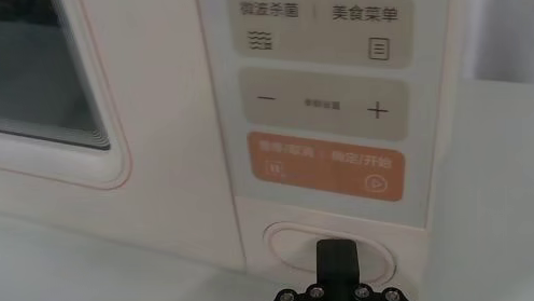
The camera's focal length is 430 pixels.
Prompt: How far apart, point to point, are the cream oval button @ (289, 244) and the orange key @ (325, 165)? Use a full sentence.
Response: The cream oval button @ (289, 244) and the orange key @ (325, 165) sit about 4.9 cm from each other.

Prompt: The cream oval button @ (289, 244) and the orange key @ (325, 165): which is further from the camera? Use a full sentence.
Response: Between the orange key @ (325, 165) and the cream oval button @ (289, 244), the one that lies farther from the camera is the cream oval button.

